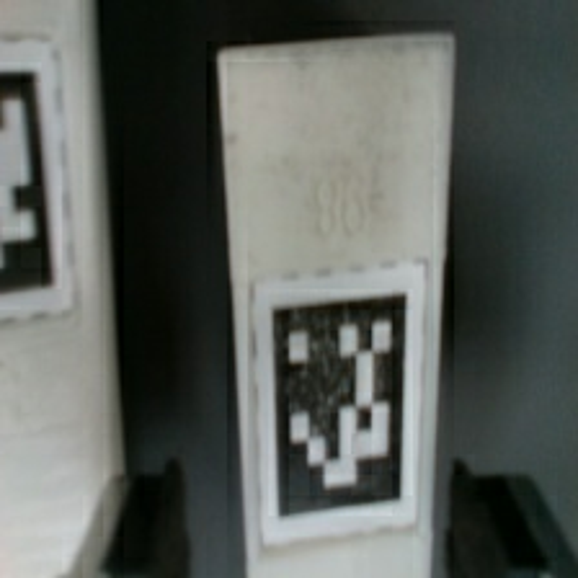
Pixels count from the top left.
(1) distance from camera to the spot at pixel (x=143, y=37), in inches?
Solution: About 3.3 inches
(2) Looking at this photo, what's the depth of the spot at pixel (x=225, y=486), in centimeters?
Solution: About 10.4 centimeters
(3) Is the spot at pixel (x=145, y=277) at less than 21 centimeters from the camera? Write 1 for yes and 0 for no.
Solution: 1
